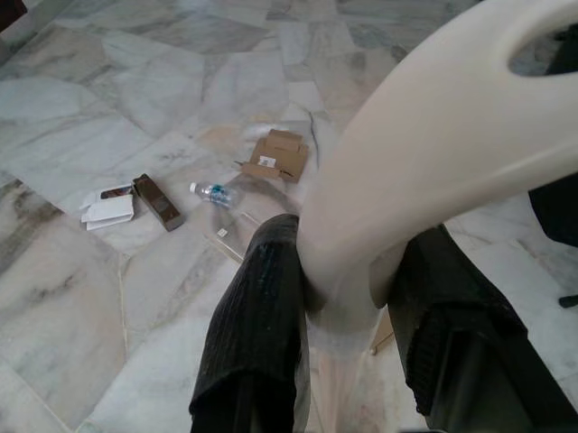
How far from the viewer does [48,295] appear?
2.686 ft

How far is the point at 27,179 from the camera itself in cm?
102.1

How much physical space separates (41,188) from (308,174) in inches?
29.01

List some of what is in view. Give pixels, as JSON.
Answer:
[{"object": "cream dustpan handle", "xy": [424, 171]}]

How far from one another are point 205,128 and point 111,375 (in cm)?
72.9

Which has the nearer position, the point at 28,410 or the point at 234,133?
the point at 28,410

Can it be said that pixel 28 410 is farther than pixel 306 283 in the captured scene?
Yes

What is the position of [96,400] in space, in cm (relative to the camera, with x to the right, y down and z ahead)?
(-37.2, 36.0, 69.6)

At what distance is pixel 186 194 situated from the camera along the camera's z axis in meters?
0.980

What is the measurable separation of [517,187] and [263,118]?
1.140 metres

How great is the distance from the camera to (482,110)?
74 millimetres

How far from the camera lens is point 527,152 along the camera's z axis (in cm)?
7.4

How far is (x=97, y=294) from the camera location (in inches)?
32.21

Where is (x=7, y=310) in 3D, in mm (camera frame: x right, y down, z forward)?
(-622, 215, 801)

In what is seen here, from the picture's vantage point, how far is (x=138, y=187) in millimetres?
947

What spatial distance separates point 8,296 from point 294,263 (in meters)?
1.000

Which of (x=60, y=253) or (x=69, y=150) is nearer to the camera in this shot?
(x=60, y=253)

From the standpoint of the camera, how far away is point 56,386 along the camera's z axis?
71.2 cm
